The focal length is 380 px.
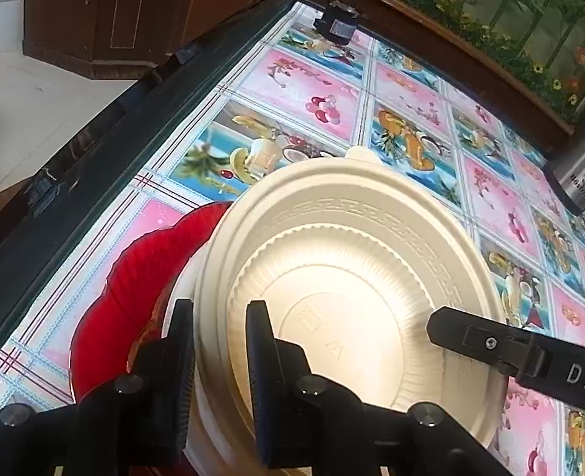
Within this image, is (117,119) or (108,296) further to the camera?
(117,119)

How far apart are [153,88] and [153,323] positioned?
23.6 cm

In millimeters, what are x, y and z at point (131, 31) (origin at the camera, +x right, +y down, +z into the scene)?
(-613, -824, 1256)

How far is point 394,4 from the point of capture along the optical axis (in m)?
1.087

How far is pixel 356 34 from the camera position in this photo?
59.9cm

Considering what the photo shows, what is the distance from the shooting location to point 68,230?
19.7 centimetres

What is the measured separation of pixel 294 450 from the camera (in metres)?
0.071

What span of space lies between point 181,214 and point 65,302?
9.6 cm

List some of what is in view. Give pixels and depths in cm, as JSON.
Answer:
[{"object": "cream disposable bowl", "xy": [351, 263], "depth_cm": 18.8}, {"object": "red scalloped plate", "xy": [116, 288], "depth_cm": 14.9}]

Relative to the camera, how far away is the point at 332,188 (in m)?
0.161

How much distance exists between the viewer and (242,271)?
0.497 ft

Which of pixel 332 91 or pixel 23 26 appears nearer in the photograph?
pixel 332 91

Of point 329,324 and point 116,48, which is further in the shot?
point 116,48

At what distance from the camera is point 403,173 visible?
0.378m

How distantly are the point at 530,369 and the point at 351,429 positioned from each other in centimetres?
7.6

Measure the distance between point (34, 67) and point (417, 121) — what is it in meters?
1.577

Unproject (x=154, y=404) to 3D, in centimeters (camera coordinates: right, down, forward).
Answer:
(-2.9, 3.7, 7.5)

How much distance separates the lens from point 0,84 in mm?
1114
